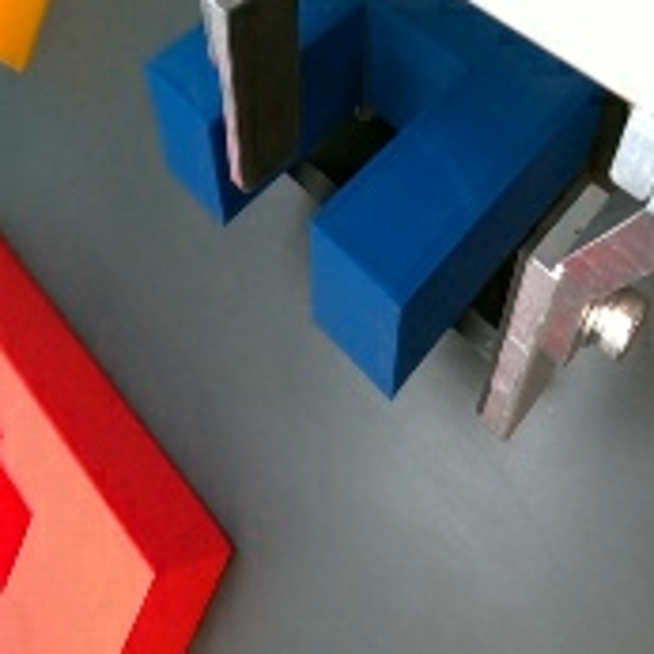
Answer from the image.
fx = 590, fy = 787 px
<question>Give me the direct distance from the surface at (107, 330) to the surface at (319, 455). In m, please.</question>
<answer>They're about 0.133 m apart.</answer>
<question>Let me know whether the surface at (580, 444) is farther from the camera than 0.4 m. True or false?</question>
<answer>false</answer>
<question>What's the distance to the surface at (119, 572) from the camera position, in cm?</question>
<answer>Estimated at 22.4 cm.</answer>
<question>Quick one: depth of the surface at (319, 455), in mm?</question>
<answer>The camera is 249 mm from the surface at (319, 455).</answer>
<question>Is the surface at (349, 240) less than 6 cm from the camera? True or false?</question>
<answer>false</answer>
